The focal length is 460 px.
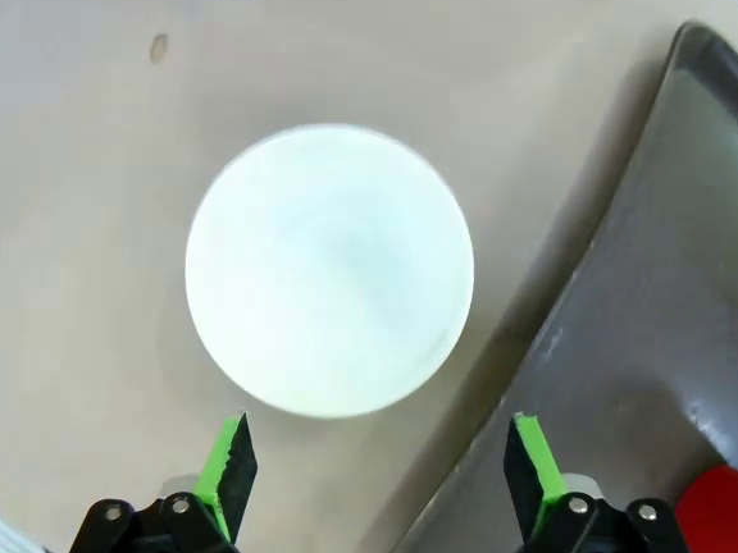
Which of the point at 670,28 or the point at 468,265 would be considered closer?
the point at 468,265

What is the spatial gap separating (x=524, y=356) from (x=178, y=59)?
24.3 centimetres

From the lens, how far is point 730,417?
0.241 m

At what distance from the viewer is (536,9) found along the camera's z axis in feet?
0.697

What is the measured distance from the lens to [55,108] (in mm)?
216

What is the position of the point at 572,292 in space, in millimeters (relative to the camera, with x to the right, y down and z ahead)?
(106, 8, 227)

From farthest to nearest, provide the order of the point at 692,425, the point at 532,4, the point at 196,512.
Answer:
the point at 692,425
the point at 532,4
the point at 196,512

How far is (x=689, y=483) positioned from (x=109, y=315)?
39.1 cm

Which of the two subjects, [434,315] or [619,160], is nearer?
[434,315]

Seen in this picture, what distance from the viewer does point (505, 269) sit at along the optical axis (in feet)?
0.763

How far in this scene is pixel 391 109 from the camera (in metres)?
0.221

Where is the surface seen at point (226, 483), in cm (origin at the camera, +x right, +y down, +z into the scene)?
(-3.8, 5.5, 11.2)

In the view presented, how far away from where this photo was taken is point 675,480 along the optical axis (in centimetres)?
24.7

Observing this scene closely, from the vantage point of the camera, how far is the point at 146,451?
244mm

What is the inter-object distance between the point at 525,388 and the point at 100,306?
239 mm

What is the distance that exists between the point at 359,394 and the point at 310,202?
8.0 cm

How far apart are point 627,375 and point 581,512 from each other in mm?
178

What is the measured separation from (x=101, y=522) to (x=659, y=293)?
0.271 meters

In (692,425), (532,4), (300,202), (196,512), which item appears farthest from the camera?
(692,425)

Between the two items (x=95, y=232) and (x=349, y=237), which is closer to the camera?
(x=349, y=237)

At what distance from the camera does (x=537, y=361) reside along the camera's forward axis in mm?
232

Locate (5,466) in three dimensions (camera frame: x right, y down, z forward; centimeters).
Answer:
(-26.7, 13.5, 24.5)

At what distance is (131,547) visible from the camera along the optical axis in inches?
3.25
